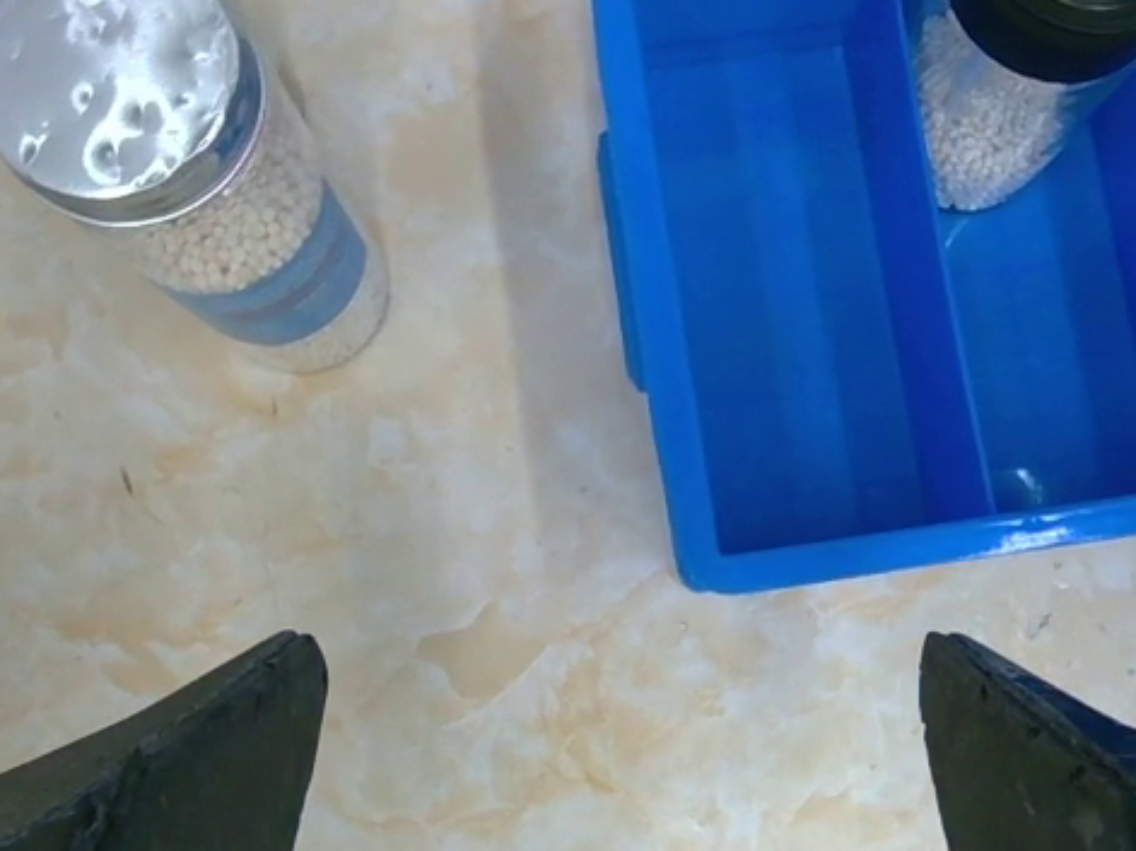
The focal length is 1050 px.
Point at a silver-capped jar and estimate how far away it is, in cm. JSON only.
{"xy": [143, 126], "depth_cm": 21.2}
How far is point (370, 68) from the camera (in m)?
0.371
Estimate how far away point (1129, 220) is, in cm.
35.0
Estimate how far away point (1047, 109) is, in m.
0.295
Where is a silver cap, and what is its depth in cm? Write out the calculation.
Position in the image: (114, 71)
Edge pixels: (3, 156), (226, 8)
Size in pixels = √((226 − 3)² + (156 − 8)²) = 268 px
Real size ≈ 5.5 cm
Distance from the camera = focal length × real size ÷ size in pixels = 1050 × 5.5 ÷ 268 = 21.5 cm
